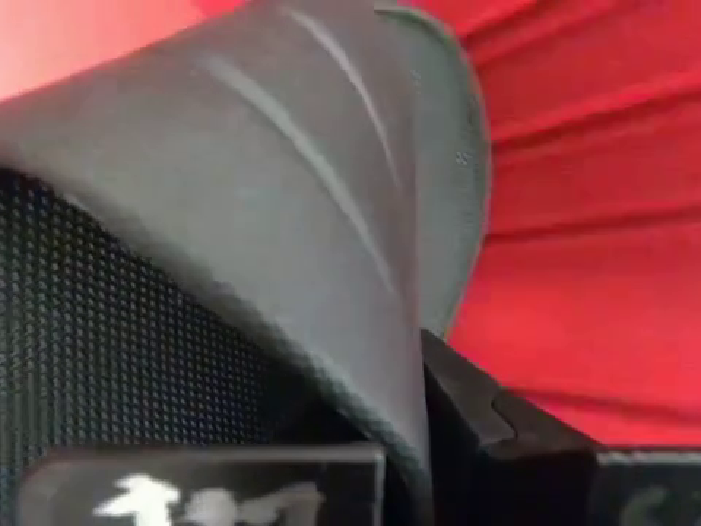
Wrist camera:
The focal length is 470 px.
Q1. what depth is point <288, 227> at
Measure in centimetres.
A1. 6.9

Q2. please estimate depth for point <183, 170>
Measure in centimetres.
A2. 6.3

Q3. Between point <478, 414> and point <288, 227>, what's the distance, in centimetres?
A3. 3.8

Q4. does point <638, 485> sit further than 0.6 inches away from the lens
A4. yes

